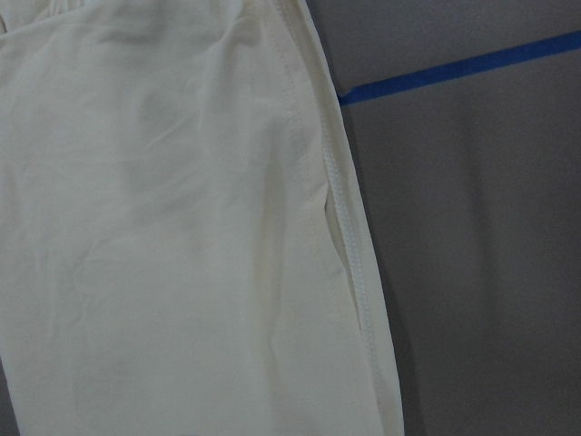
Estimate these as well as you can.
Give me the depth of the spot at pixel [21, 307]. 13.1 inches
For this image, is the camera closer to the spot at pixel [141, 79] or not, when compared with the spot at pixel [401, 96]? no
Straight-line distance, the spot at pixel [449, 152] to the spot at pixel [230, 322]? 7.3 inches
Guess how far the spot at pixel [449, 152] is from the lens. 10.3 inches
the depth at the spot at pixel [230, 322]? 11.6 inches
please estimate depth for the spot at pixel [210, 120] 11.4 inches
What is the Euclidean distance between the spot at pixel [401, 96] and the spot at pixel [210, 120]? 5.1 inches
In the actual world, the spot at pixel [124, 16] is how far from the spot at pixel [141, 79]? 1.9 inches
